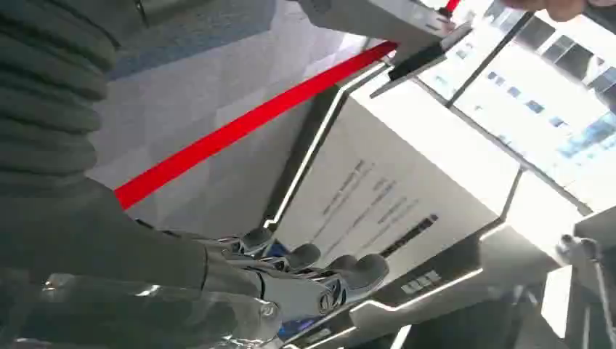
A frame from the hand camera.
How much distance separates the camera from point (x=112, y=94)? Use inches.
55.3in.

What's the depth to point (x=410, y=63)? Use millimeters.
1104mm.

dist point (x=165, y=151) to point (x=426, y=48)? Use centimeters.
165.8cm.

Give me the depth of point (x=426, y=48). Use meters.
1.070m.

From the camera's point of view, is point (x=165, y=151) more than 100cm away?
Yep.

